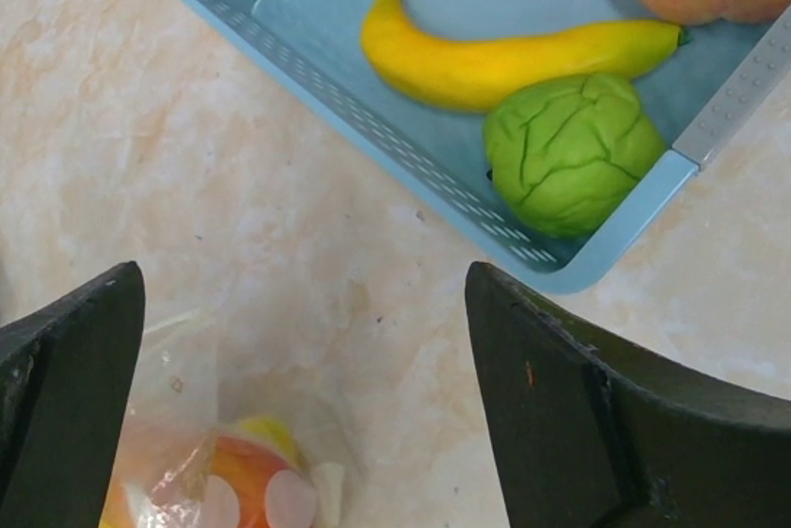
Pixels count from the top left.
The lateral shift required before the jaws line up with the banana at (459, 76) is 2.7 inches to the right.
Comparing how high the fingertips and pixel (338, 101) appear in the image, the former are lower.
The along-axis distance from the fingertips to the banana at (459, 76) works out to 5.9 inches.
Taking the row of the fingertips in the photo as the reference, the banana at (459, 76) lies above it.
